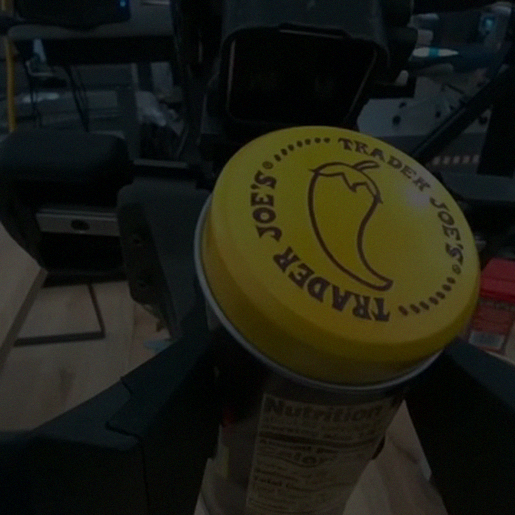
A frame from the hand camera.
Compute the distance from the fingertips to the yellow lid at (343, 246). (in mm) 44 millimetres
